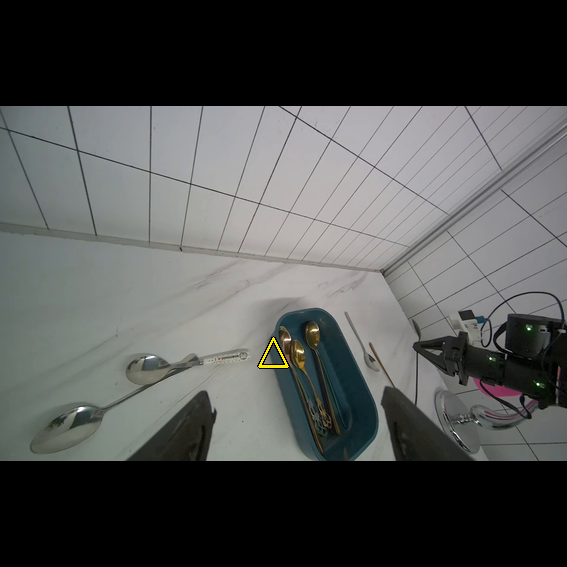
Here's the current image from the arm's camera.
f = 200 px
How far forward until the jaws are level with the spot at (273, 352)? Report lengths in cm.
Approximately 21.9 cm

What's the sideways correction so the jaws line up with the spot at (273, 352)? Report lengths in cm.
Left: 3.8 cm

